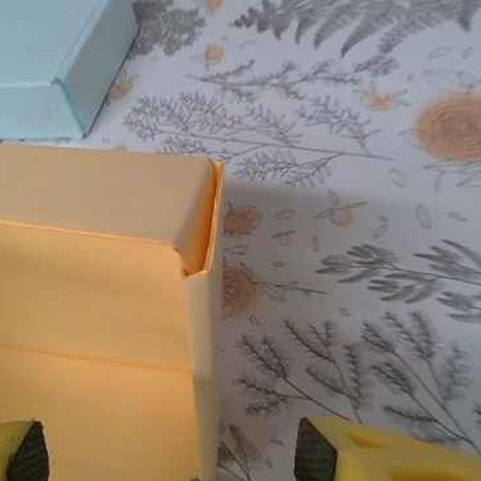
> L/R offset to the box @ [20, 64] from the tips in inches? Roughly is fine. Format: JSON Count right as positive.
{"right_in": -3}
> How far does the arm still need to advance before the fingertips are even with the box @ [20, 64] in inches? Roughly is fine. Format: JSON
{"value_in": 10}
